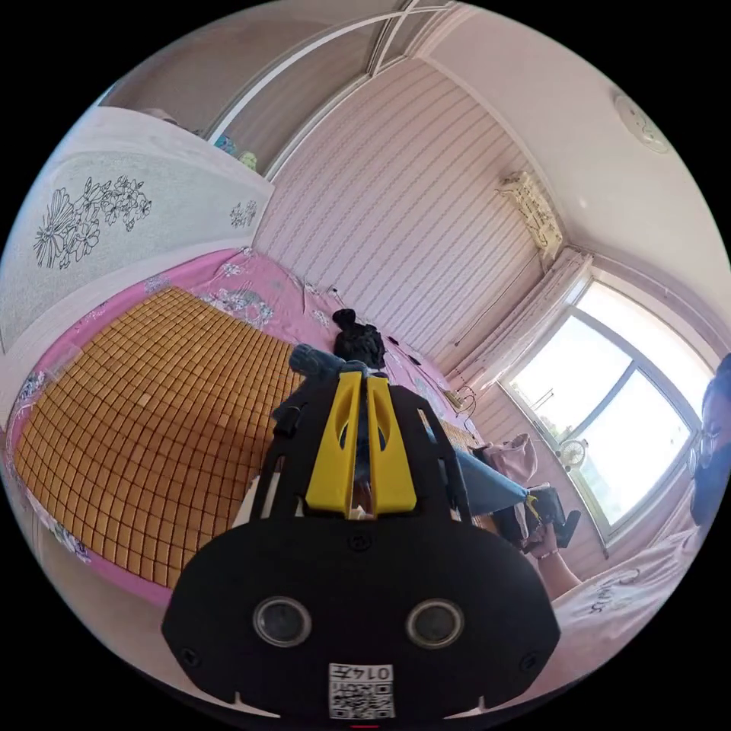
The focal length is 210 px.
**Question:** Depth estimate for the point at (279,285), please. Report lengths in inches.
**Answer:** Somewhere near 51.7in.

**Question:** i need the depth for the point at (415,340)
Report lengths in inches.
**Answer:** Depth: 94.9in.

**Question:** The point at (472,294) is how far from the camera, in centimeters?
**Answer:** Approximately 212.9cm.

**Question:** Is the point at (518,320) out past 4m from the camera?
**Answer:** No

